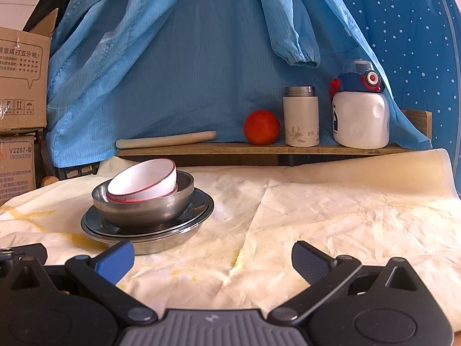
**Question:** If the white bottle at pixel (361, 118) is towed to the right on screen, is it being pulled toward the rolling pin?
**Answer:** No.

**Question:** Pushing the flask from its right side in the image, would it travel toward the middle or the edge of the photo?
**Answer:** The middle.

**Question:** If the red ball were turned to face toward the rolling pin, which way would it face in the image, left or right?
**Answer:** Left.

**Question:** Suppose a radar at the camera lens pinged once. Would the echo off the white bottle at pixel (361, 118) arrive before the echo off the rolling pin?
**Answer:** Yes.

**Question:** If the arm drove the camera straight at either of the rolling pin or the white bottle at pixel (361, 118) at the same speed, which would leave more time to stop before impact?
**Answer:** The rolling pin.

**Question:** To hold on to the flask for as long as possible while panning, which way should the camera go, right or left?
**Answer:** Right.

